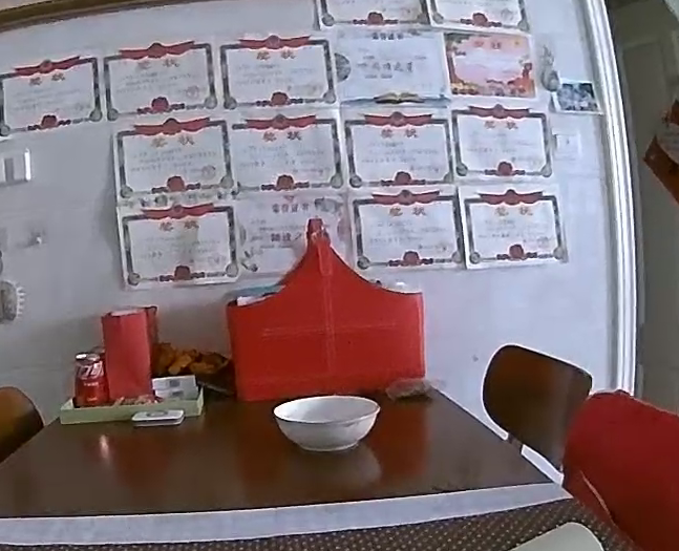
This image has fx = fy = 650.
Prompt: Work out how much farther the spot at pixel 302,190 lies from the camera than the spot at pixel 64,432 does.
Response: by 1.4 ft

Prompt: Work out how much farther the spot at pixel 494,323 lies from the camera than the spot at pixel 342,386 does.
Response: by 0.9 ft

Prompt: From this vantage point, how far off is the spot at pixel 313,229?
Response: 4.8 ft.

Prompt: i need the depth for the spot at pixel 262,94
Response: Maybe 5.1 ft.

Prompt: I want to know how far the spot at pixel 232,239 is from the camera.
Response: It's about 5.1 ft away.

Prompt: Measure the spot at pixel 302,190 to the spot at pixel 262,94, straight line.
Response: Best guess: 0.8 ft.

